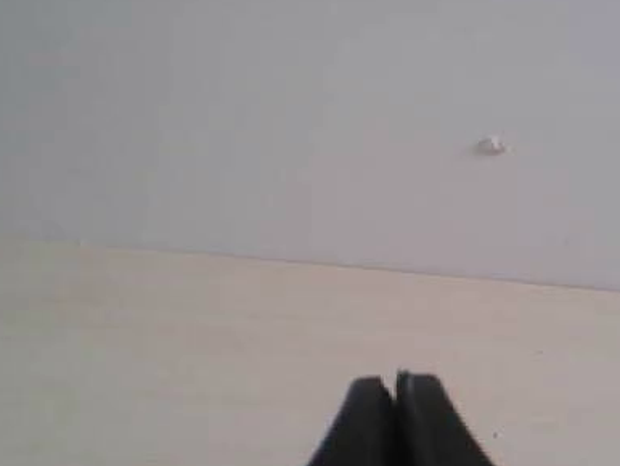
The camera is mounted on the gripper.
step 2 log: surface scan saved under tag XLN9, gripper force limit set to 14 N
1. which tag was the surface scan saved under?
tag XLN9
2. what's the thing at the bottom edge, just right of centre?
It's the pair of dark gripper fingers, seen close together.
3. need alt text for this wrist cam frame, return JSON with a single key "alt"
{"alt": "Dark gripper fingertips over a bare pale surface, with a plain grey-white wall behind"}
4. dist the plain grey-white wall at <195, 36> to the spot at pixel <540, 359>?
14.0 inches
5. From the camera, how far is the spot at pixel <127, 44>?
24.0 inches
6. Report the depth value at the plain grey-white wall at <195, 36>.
23.8 inches
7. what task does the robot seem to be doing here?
No clear task is visible; the gripper is just over a mostly empty pale surface.
